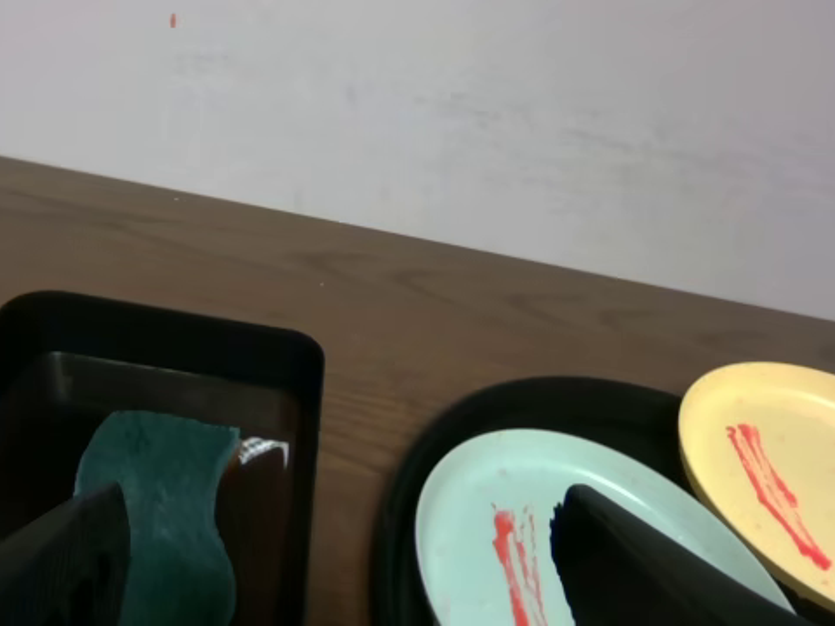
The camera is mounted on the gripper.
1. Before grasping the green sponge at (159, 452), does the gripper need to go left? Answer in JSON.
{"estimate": true}
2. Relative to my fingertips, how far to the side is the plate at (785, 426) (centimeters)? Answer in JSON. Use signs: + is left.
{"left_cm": -30.0}
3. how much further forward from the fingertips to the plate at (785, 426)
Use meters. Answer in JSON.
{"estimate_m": 0.238}
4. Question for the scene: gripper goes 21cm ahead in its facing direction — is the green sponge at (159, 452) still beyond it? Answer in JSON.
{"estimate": false}
